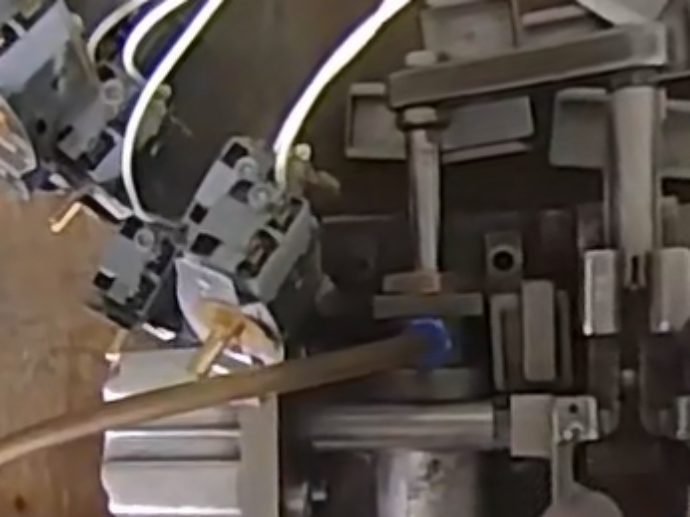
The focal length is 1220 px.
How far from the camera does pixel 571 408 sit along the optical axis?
357mm

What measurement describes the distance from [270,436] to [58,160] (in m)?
0.104

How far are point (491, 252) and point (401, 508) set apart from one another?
0.304ft

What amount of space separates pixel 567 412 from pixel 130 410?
126mm

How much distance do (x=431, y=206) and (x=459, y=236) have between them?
0.021m

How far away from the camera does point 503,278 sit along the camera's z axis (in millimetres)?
422

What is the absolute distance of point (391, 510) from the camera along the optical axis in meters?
0.396

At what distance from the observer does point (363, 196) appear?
45.1 centimetres

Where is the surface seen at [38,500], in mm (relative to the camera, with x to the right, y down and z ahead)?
(-120, 95, 463)

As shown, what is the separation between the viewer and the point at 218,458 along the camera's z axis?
1.184ft

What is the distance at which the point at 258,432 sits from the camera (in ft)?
1.167

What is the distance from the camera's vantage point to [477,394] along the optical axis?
400mm

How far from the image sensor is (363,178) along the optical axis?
0.452 metres

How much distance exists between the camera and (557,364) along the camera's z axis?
0.393m

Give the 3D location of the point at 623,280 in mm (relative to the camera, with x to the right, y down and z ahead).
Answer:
(81, 7, 369)

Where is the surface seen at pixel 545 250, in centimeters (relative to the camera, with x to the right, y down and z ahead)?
(6.6, -0.2, 41.7)
